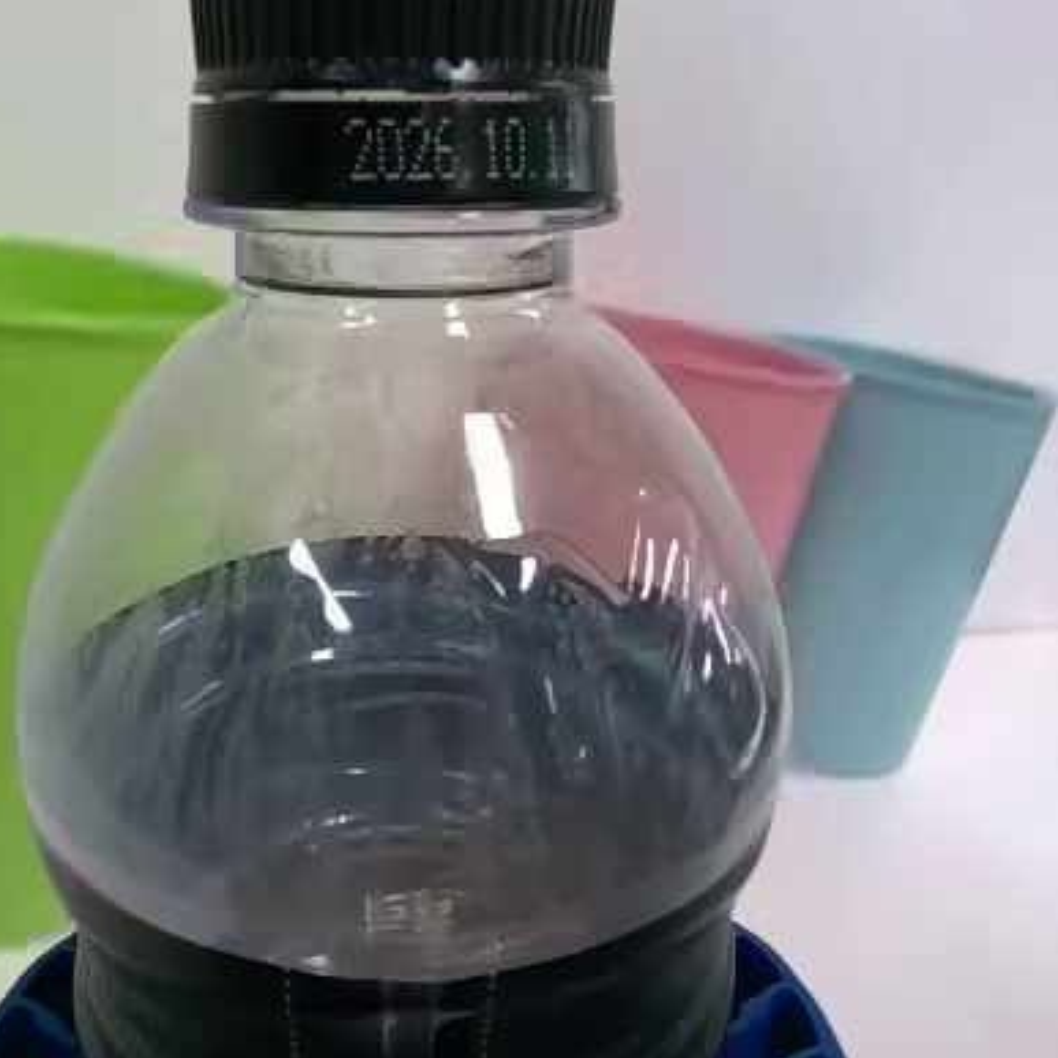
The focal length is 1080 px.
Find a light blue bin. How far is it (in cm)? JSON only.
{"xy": [906, 507], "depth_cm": 53.4}
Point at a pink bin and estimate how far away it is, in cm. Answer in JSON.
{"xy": [769, 422], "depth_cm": 45.1}
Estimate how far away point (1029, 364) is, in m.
0.740
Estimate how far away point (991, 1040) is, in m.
0.411
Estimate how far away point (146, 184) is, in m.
0.450
